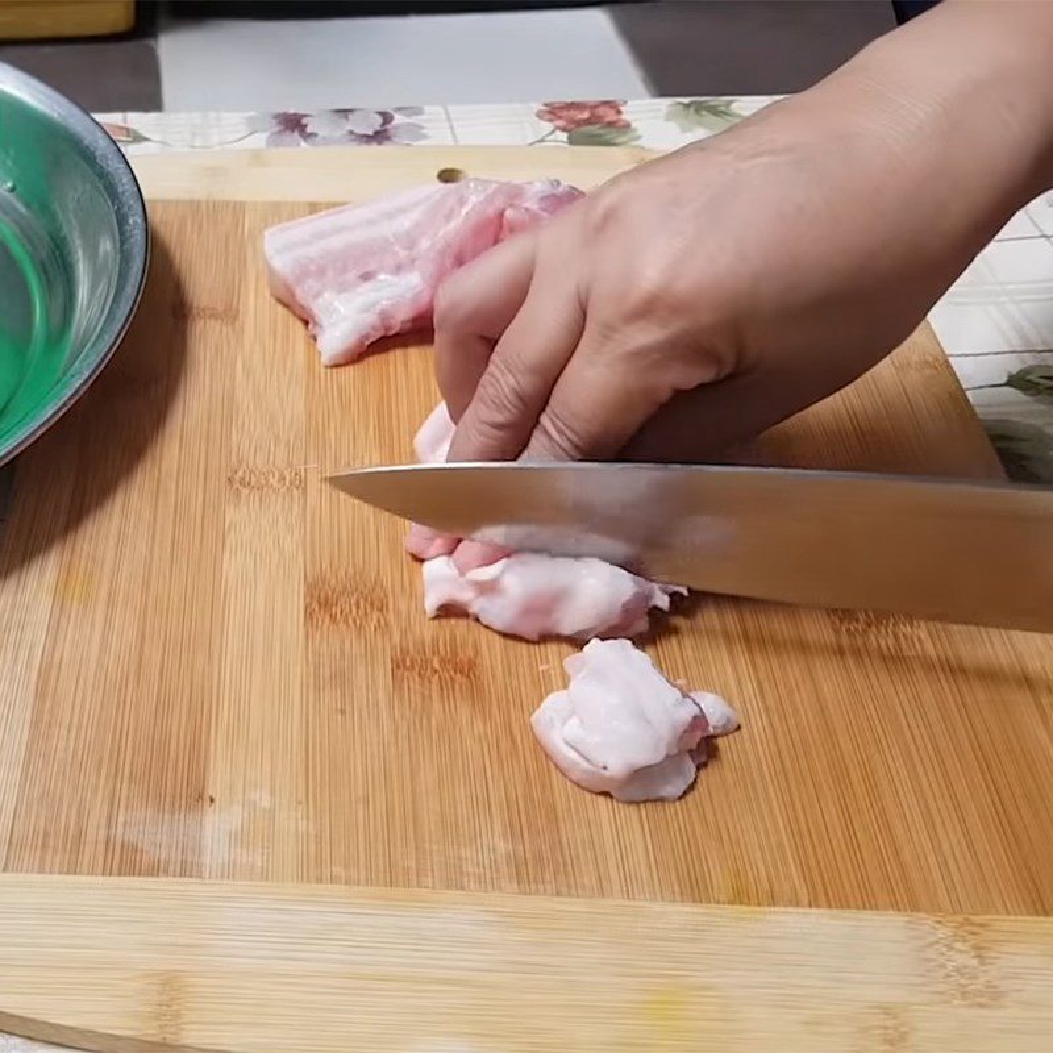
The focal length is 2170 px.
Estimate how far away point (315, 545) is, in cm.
63.3
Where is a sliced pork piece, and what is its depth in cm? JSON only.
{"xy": [395, 256], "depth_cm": 70.9}
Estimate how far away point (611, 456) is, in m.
0.61
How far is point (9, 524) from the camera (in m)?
0.63
